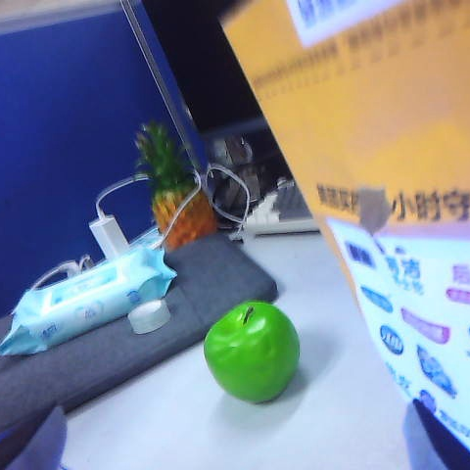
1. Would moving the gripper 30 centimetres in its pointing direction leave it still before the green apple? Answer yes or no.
no
